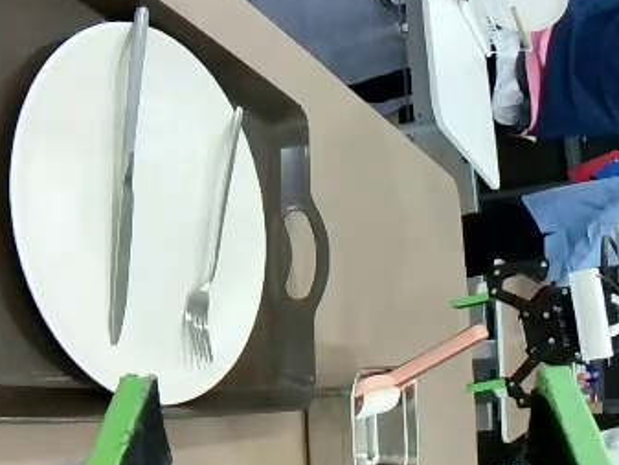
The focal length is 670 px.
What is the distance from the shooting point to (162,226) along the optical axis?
455 mm

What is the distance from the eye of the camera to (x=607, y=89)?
2119mm

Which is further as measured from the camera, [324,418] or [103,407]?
[324,418]

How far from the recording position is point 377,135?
90.3 cm

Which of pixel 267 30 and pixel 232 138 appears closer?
pixel 232 138

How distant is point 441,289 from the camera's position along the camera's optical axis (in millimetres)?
1089

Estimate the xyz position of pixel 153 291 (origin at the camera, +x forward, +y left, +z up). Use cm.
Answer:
(43.8, 10.5, -4.0)

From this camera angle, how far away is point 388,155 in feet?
3.025

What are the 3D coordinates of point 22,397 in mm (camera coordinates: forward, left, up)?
(330, 154, -90)

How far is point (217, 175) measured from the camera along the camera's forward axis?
515 millimetres

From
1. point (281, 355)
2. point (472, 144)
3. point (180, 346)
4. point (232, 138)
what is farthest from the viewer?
point (472, 144)

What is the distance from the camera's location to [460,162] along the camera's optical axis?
1.538 metres

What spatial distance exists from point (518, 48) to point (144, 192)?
1982 millimetres

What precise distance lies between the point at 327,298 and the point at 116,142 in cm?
34.3

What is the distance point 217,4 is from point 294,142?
15.2 cm

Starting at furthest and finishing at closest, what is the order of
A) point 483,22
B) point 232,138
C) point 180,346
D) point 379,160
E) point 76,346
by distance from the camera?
point 483,22, point 379,160, point 232,138, point 180,346, point 76,346

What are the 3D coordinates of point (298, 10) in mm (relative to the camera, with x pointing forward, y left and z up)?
(2787, 53, 963)

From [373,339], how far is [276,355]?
0.238 m

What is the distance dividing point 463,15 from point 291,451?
4.514 feet

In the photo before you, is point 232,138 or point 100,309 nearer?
point 100,309

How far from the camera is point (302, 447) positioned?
0.608m

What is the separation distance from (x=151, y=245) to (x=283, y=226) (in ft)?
0.657

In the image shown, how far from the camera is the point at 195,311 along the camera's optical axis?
47.3 cm
